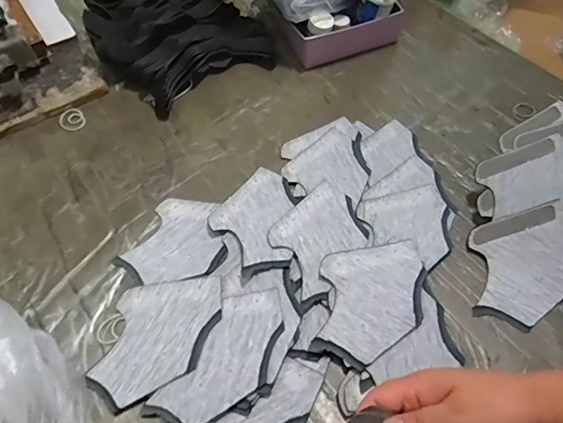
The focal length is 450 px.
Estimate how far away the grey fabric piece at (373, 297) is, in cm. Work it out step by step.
Opposite edges: (366, 247), (366, 368)
True span: about 12.1 cm
Span in pixels = 368 - 247 = 121 px
Distance = focal length * true span / span in pixels = 450 * 12.1 / 121 = 45.0 cm
